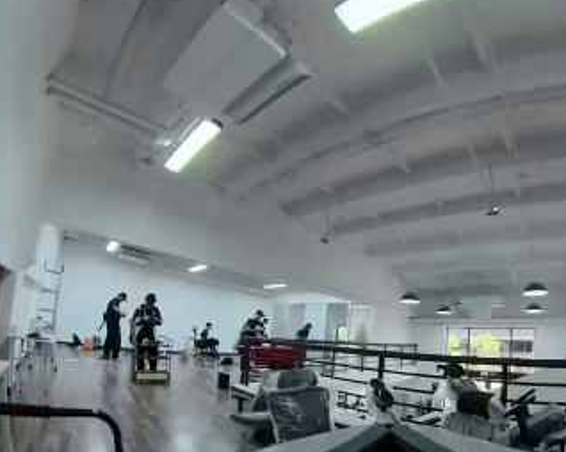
Quick check: how far is pixel 258,59 from pixel 342,157?
A) 191 cm
B) 810 cm
C) 393 cm
D) 1670 cm
=> A
Work out how much farther pixel 360,257 lies from the camera than pixel 303,392 does.
A) 823 cm
B) 417 cm
C) 1626 cm
D) 3211 cm
=> B
camera-to-pixel 257,255 minus camera-to-pixel 449,96?
A) 62 cm
B) 104 cm
C) 297 cm
D) 176 cm
=> C
